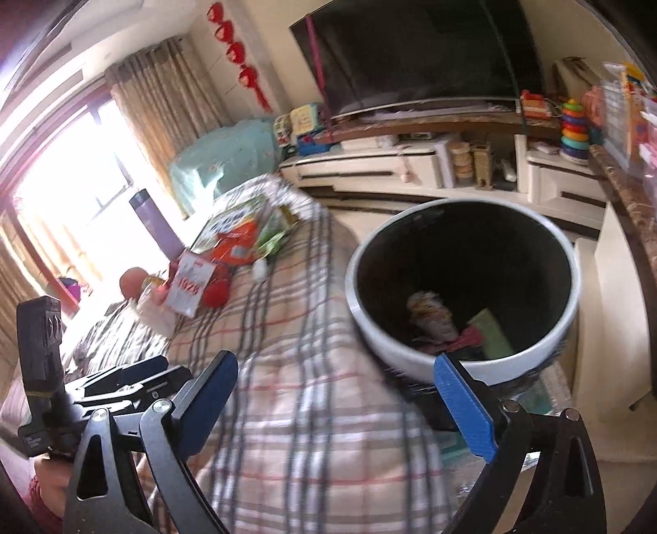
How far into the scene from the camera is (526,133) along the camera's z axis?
1.986ft

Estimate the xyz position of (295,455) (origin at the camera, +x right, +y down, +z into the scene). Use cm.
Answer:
(-2.5, 11.8, 14.2)

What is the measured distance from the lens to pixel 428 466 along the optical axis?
12.1 cm

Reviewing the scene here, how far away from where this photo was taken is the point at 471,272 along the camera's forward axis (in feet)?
0.901

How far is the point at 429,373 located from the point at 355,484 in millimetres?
84

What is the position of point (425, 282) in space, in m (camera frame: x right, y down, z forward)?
(0.114, 0.001, 0.299)

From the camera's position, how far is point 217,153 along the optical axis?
1.614 metres

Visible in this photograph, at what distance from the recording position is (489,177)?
888 millimetres

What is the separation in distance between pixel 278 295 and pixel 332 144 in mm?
1417

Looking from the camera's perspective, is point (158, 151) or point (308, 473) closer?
point (308, 473)

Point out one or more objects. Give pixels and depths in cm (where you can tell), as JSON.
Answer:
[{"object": "trash bin", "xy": [575, 263]}, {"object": "large dark television", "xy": [419, 54]}, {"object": "long white cabinet", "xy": [370, 169], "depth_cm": 120.7}, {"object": "orange packet", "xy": [236, 247], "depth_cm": 35.4}, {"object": "stacked rainbow ring toy", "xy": [574, 127]}]

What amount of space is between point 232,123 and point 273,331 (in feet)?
8.968

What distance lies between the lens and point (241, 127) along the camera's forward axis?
1708mm

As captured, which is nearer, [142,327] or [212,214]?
[142,327]

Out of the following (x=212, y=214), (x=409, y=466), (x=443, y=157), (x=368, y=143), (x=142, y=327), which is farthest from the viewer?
(x=368, y=143)

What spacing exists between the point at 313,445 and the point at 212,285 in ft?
0.796

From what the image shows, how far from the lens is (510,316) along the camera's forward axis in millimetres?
249

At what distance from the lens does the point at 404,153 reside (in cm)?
102.0
